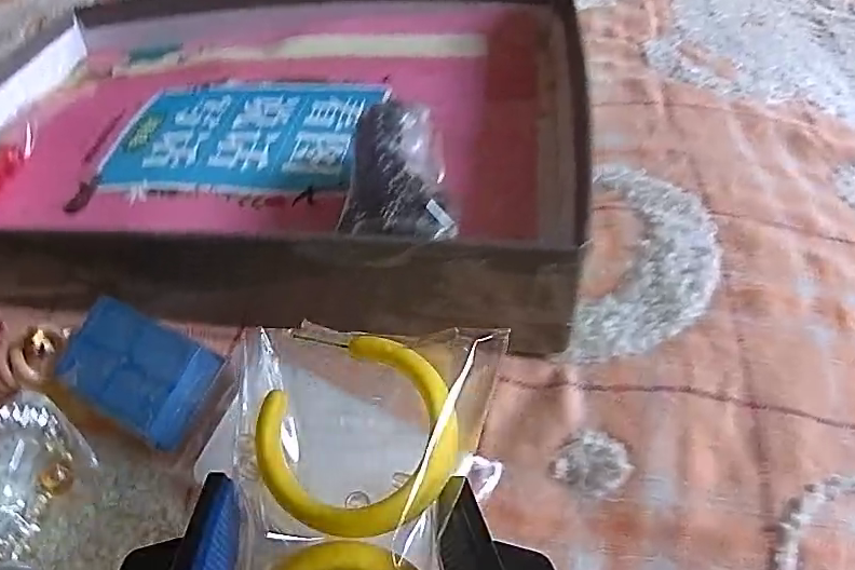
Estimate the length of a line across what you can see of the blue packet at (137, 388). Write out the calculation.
Physical size ≈ 3.2 cm
Opposite edges: (115, 426), (173, 328)
Size in the image = √((173 − 115)² + (426 − 328)²) = 114 px
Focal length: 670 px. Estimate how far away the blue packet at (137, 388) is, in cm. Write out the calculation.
Depth = focal length × physical size ÷ size in the image = 670 × 3.2 ÷ 114 = 18.8 cm
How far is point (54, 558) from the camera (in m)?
0.168
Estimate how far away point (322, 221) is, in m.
0.237
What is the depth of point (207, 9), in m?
0.364
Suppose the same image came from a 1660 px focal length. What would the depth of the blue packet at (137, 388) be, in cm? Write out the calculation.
Depth = focal length × physical size ÷ size in the image = 1660 × 3.2 ÷ 114 = 46.6 cm
